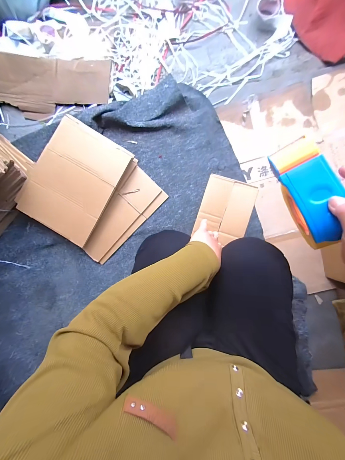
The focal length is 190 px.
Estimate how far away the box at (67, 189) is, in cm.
71.0
